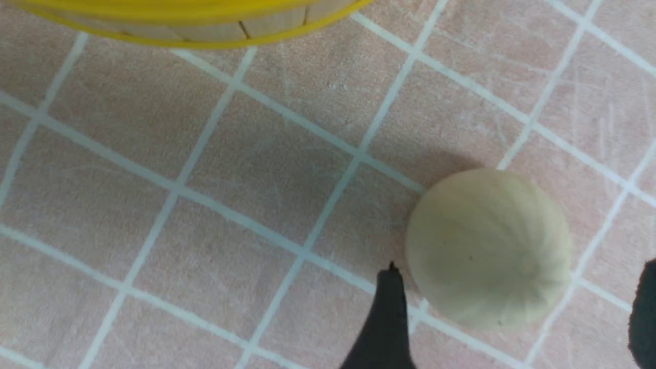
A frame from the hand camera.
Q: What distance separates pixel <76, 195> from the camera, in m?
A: Approximately 0.158 metres
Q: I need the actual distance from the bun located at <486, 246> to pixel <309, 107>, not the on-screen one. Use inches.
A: Approximately 2.9 inches
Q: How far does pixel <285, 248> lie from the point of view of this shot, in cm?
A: Approximately 16.7 centimetres
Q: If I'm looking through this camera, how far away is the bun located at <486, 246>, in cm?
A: Approximately 14.0 centimetres
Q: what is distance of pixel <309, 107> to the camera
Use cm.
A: Approximately 16.1 centimetres
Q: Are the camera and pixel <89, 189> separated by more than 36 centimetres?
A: No
